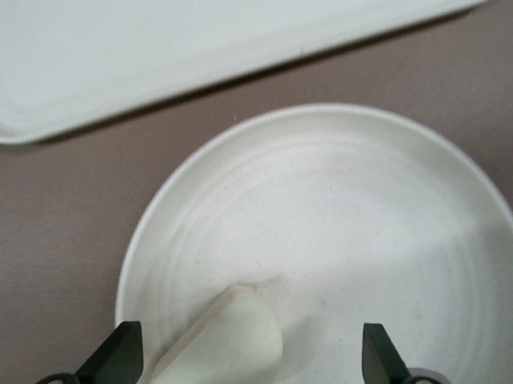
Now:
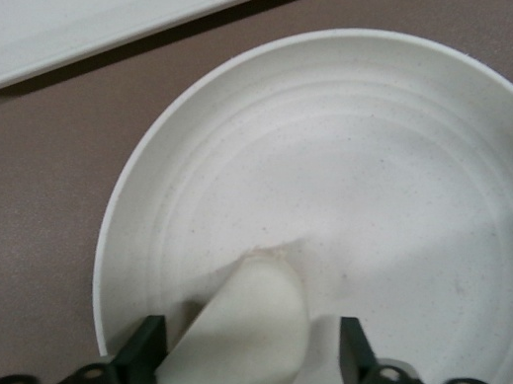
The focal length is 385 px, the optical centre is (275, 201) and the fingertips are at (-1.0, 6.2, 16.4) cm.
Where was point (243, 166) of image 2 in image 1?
[241, 208]
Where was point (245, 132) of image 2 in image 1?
[244, 181]
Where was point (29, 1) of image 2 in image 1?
[68, 67]
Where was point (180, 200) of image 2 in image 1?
[188, 237]
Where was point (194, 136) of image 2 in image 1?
[202, 185]
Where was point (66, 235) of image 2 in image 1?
[90, 262]
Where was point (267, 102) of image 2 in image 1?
[263, 157]
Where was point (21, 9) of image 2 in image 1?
[62, 74]
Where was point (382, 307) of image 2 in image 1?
[354, 330]
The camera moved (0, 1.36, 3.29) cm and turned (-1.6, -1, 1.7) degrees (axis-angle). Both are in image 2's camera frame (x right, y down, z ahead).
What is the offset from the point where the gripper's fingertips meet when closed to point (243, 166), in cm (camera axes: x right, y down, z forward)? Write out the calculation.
In image 1: (241, 208)
Lens distortion: small
Corrected for the turn = (241, 208) rotated by (1.6, 1, -1.7) degrees = (248, 198)
Shift in y = 198 - 166 = 32 px
Pixels from centre = 198 - 201 = -3 px
Depth = (focal length * move down - pixels from centre * move ahead) / shift = (385 * 1.36 - (-3) * 3.29) / 32 = (523.6 - (-9.87)) / 32 = 533.47 / 32 = 16.7 cm
Right of the camera = (x - centre x) * depth / focal length = (243 - 275) * 16.7 / 385 = -1.4 cm
Down from the camera = (y - centre y) * depth / focal length = (166 - 201) * 16.7 / 385 = -1.5 cm
Offset = (right, down, depth) - fingertips = (-1.4, -1.5, 16.7) - (-1.0, 6.2, 16.4) = (-0.4, -7.7, 0.3) cm
Between the fingers? no
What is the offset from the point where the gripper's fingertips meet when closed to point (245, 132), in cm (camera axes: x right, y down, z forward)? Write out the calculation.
In image 1: (244, 181)
Lens distortion: small
Corrected for the turn = (244, 181) rotated by (1.6, 1, -1.7) degrees = (250, 171)
Shift in y = 171 - 132 = 39 px
Pixels from centre = 171 - 201 = -30 px
Depth = (focal length * move down - pixels from centre * move ahead) / shift = (385 * 1.36 - (-30) * 3.29) / 39 = (523.6 - (-98.7)) / 39 = 622.3 / 39 = 16.0 cm
Right of the camera = (x - centre x) * depth / focal length = (245 - 275) * 16.0 / 385 = -1.2 cm
Down from the camera = (y - centre y) * depth / focal length = (132 - 201) * 16.0 / 385 = -2.9 cm
Offset = (right, down, depth) - fingertips = (-1.2, -2.9, 16.0) - (-1.0, 6.2, 16.4) = (-0.2, -9.1, -0.4) cm
Between the fingers? no
